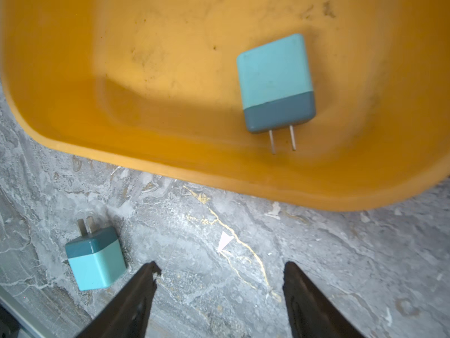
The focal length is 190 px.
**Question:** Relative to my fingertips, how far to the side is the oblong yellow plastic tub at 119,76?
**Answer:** Left by 9.4 centimetres.

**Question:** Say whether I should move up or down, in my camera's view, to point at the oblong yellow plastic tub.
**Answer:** Up.

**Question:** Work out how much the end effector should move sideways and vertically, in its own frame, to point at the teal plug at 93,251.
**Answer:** Left by 11.5 centimetres, then down by 4.8 centimetres.

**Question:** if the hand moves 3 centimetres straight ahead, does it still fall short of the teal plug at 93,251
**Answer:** Yes.

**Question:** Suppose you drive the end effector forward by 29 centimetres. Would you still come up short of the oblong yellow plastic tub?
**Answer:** No.

